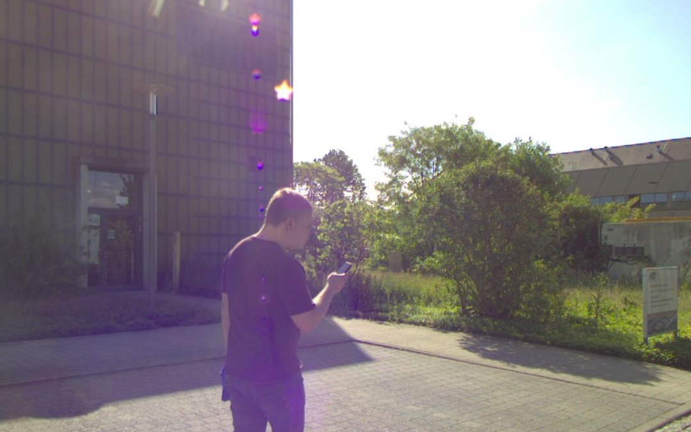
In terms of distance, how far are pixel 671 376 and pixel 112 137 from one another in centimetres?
1485

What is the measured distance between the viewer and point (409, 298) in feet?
48.6

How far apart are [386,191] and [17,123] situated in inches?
708

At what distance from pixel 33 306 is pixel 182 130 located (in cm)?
900

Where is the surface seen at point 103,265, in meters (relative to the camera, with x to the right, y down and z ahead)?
(-6.87, 1.36, 17.44)

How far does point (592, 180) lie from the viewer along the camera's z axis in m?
70.8

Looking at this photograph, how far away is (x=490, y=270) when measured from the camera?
13.1m

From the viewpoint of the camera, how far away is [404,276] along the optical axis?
1809cm

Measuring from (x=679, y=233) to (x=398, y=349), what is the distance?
57.9ft

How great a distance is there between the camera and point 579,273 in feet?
76.0

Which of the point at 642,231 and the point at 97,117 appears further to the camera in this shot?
the point at 642,231

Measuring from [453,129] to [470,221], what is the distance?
17.0m

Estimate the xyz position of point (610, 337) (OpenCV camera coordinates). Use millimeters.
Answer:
(3997, 1801, 10342)

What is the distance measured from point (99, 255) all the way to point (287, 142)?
26.8ft

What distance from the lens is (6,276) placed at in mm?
12824

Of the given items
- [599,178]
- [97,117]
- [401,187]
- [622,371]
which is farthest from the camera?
[599,178]

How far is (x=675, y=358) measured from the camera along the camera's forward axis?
9.29 meters

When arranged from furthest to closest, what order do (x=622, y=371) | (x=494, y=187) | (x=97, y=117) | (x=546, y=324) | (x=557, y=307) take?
(x=97, y=117)
(x=557, y=307)
(x=494, y=187)
(x=546, y=324)
(x=622, y=371)

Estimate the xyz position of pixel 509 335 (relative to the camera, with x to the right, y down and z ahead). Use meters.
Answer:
(2.65, 1.89, 10.87)

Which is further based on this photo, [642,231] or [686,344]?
[642,231]

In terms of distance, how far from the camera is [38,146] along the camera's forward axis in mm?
16192

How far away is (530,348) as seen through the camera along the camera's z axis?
971 cm

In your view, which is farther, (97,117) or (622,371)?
(97,117)
